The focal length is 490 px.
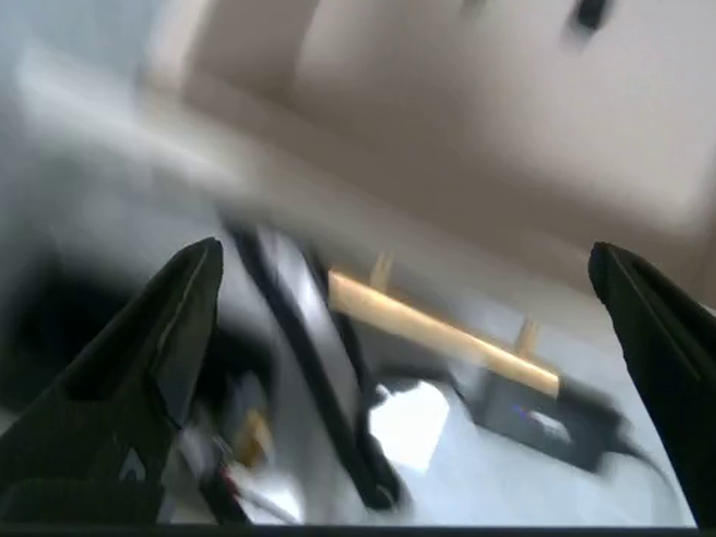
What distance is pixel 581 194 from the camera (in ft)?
1.19

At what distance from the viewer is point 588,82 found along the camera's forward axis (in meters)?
0.36

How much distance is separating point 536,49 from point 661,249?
0.583 ft

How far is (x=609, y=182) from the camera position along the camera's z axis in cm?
36.1

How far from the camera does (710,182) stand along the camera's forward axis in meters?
0.35

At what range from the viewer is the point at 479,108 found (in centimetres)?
37.0

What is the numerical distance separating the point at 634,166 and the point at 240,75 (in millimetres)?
288

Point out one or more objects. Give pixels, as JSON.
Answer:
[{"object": "gold handle", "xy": [443, 336]}]

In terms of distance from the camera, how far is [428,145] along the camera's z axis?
0.37 meters

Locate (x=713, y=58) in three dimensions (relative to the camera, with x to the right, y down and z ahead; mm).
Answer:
(265, -157, 353)

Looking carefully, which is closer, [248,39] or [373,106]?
[248,39]

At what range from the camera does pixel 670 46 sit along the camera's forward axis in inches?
14.17

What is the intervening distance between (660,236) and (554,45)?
16.5 cm

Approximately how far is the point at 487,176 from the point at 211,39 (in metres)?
0.22

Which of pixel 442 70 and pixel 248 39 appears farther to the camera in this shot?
pixel 442 70

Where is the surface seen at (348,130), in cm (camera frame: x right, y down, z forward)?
(-0.7, -10.5, 37.4)

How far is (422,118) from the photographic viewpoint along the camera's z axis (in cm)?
37.2
